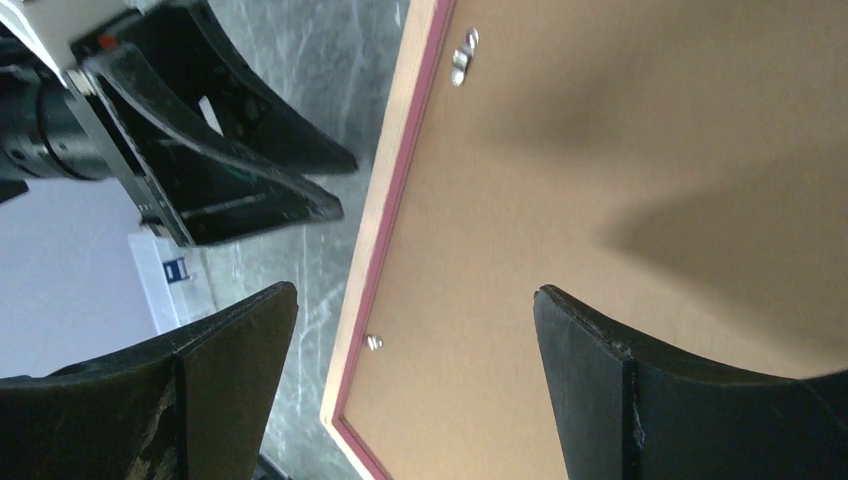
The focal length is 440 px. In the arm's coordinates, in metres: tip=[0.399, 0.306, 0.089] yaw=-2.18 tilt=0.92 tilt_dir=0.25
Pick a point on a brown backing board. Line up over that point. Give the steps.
Brown backing board: pixel (628, 170)
Spot straight below the gripper: (523, 247)
Error right in the picture: about 0.039 m
Error up in the picture: about 0.038 m
Picture right, in the arm's axes = (cos(yaw), sin(yaw)) = (cos(-2.18), sin(-2.18)) = (-0.572, -0.820)
Picture up, in the arm's axes = (-sin(yaw), cos(yaw)) = (0.820, -0.572)
Move = error right * picture right + error up * picture up = 0.039 * (-0.572, -0.820) + 0.038 * (0.820, -0.572) = (0.009, -0.054) m
Target = tip + move = (0.399, 0.306) + (0.009, -0.054) = (0.408, 0.252) m
Distance to move = sqrt(0.009^2 + (-0.054)^2) = 0.055 m
Lined up before moving (within 0.02 m)? 0.055 >= 0.02, so no
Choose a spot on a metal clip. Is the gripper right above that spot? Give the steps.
Metal clip: pixel (463, 54)
Spot straight below the gripper: (523, 247)
Error right in the picture: about -0.034 m
Error up in the picture: about 0.081 m
Picture right, in the arm's axes = (cos(yaw), sin(yaw)) = (cos(-2.18), sin(-2.18)) = (-0.572, -0.820)
Picture up, in the arm's axes = (-sin(yaw), cos(yaw)) = (0.820, -0.572)
Move = error right * picture right + error up * picture up = -0.034 * (-0.572, -0.820) + 0.081 * (0.820, -0.572) = (0.086, -0.018) m
Target = tip + move = (0.399, 0.306) + (0.086, -0.018) = (0.485, 0.288) m
Distance to move = sqrt(0.086^2 + (-0.018)^2) = 0.088 m
Lined up (within 0.02 m)? 0.088 >= 0.02, so no
